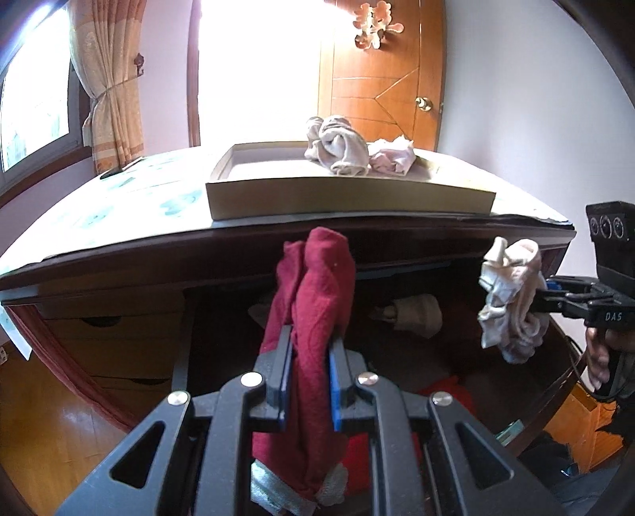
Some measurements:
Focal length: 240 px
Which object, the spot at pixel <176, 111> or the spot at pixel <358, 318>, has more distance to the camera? spot at pixel <176, 111>
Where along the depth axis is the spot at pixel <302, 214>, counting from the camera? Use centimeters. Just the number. 18.1
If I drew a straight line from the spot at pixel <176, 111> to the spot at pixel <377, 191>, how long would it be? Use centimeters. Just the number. 115.7
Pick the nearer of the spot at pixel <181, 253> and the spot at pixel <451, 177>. spot at pixel <181, 253>
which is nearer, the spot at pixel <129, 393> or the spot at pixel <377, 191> spot at pixel <377, 191>
